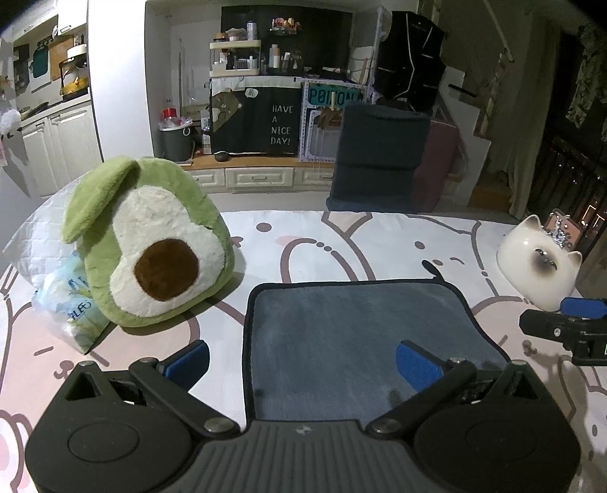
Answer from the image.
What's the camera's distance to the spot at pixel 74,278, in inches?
Roughly 9.1in from the viewpoint.

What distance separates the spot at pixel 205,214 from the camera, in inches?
Maybe 11.3in.

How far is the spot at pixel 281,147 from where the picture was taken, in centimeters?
I'd say 180.1cm.

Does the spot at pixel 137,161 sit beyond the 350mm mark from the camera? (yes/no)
No.

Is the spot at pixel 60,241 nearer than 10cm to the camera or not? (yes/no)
No.

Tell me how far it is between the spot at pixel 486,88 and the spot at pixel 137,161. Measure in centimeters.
Roughly 234.2cm in a straight line.

